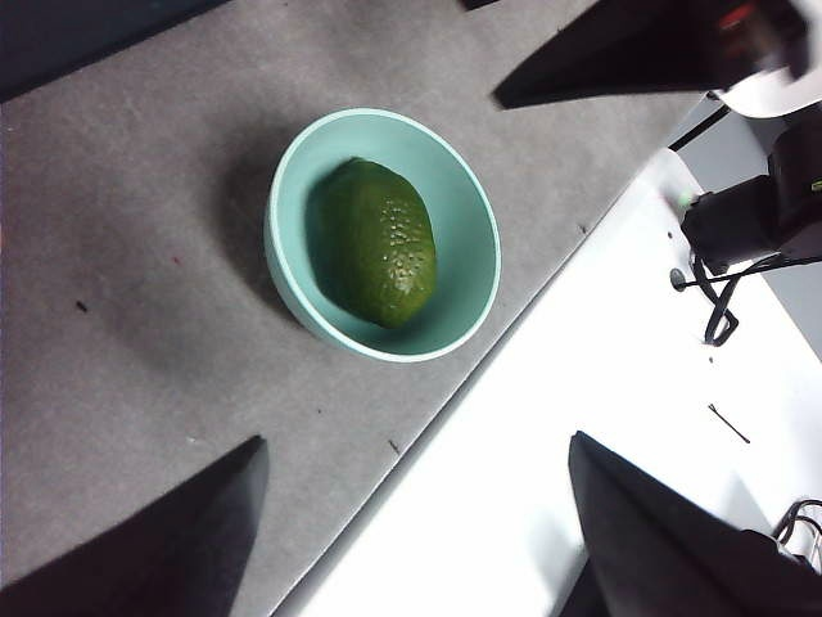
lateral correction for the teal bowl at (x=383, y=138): left
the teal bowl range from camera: 29.2 cm
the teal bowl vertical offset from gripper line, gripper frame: up 4.9 cm
